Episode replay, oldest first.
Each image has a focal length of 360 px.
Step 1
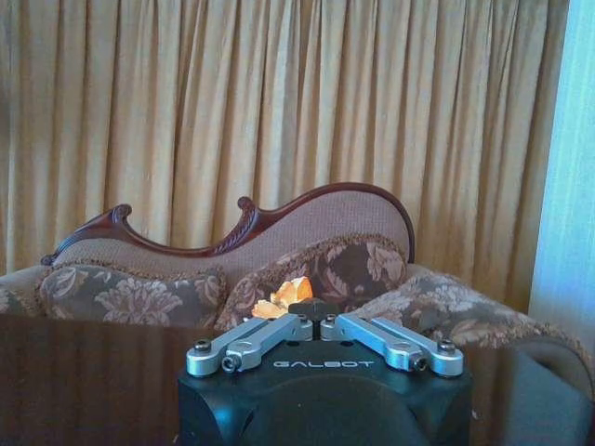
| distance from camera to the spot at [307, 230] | 164 cm. |
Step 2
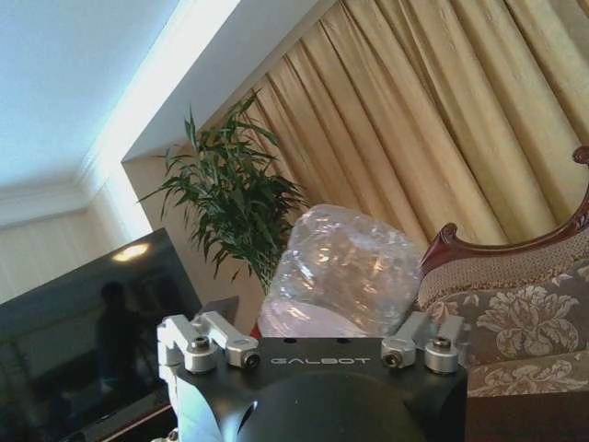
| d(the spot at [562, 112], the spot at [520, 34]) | 43 cm. |
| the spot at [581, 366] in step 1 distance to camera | 88 cm. |
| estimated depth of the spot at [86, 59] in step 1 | 208 cm. |
